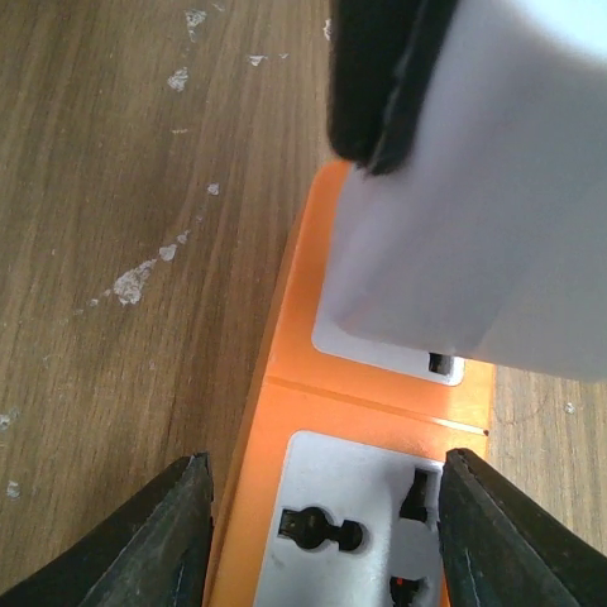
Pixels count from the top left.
From what the wrist cam shows, up or down to be dead-on the orange power strip at x=285, y=419?
Answer: Up
